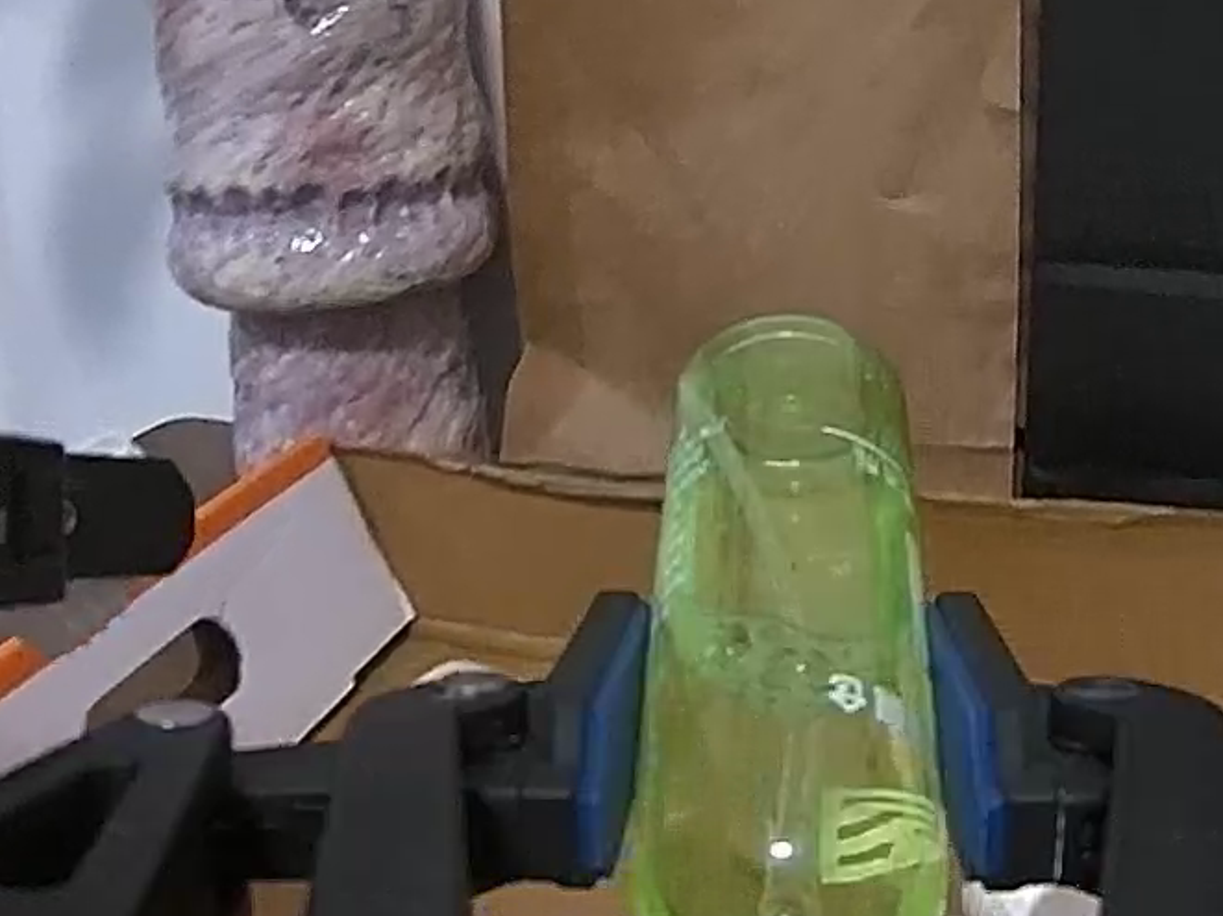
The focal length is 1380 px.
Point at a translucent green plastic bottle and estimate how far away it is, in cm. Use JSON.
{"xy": [789, 755], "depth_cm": 11.2}
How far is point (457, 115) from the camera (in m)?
0.52
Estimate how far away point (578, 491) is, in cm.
42.1
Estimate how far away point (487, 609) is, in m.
0.44
